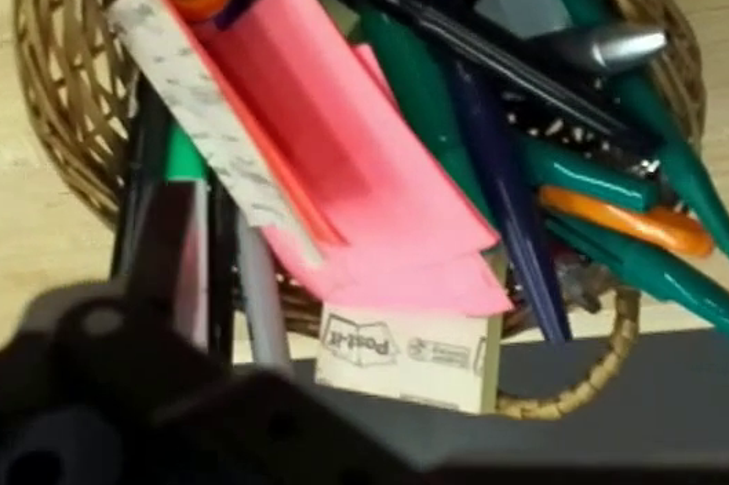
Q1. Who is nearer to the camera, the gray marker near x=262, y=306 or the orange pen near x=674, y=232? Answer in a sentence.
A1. Of the two, the gray marker near x=262, y=306 and the orange pen near x=674, y=232, the one nearest the camera is the orange pen.

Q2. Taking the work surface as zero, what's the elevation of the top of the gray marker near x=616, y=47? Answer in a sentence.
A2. The top of the gray marker near x=616, y=47 is 131 millimeters above the work surface.

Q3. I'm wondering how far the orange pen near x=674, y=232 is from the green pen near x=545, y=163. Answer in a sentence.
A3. The distance separating the green pen near x=545, y=163 and the orange pen near x=674, y=232 is roughly 33 millimeters.

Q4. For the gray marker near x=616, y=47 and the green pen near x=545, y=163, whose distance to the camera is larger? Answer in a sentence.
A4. Out of the gray marker near x=616, y=47 and the green pen near x=545, y=163, the one further from the camera is the green pen.

